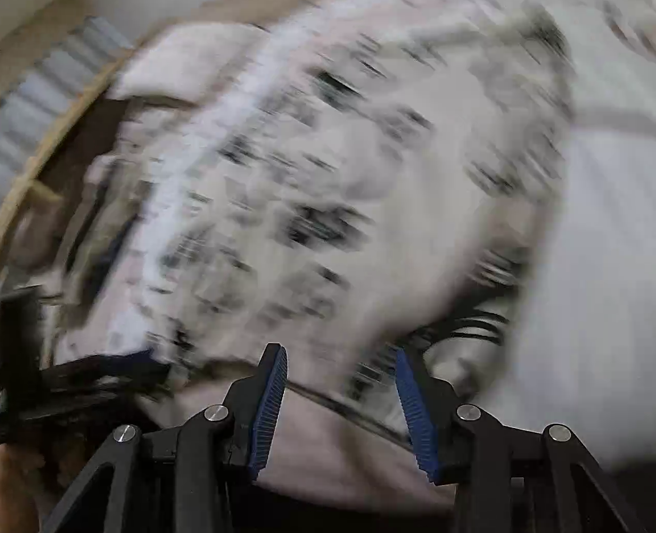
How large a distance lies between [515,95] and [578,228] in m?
0.120

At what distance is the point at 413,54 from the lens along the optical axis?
0.271 meters

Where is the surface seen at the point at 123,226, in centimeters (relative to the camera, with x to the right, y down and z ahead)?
(-37.5, -7.4, 49.3)

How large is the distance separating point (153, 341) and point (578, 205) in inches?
13.53

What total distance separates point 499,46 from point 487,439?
30.1 cm

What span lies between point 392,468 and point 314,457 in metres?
0.043

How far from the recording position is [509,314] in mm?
113

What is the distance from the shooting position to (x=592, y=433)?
72 mm

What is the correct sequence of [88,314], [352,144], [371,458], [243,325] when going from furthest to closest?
[88,314]
[352,144]
[243,325]
[371,458]

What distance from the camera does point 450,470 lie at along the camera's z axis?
5.9 cm

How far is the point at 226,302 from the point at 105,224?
0.417 meters

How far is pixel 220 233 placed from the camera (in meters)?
0.293

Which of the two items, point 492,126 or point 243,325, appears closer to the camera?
point 492,126

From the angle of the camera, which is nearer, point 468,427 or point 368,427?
point 468,427

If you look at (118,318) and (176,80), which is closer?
(118,318)

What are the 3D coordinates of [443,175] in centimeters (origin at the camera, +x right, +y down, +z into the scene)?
(6.8, -5.4, 17.2)

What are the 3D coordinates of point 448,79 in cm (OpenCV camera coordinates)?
(9.8, -15.6, 21.7)

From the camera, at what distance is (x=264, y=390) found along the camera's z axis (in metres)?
0.088

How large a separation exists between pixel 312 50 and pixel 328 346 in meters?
0.511

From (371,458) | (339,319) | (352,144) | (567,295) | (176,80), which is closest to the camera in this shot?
(567,295)

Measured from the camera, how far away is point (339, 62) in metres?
0.362

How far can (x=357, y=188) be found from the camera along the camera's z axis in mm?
209

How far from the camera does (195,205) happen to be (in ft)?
1.250
